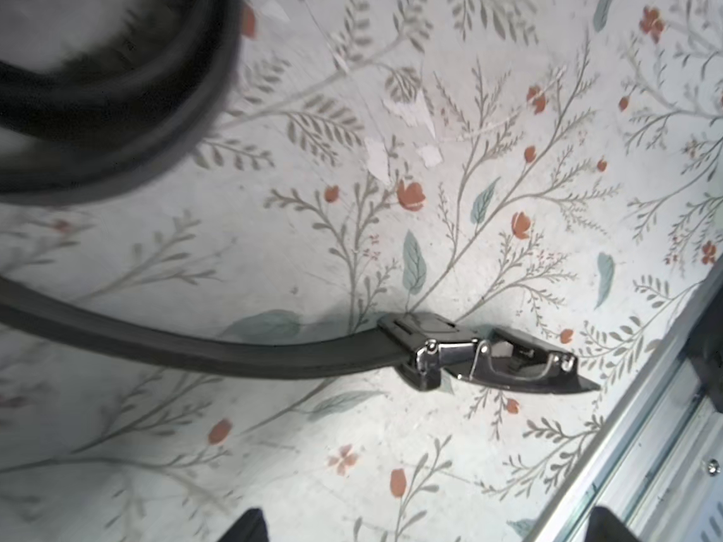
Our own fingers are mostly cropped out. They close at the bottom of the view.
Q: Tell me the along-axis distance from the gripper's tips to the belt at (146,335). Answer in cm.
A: 4.9 cm
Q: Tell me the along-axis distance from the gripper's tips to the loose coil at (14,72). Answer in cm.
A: 6.9 cm
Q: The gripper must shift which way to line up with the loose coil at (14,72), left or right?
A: Left
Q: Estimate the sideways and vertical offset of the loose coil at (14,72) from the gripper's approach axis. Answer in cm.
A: 11.4 cm to the left and 8.5 cm up
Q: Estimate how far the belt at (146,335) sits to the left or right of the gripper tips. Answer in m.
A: 0.086 m to the left
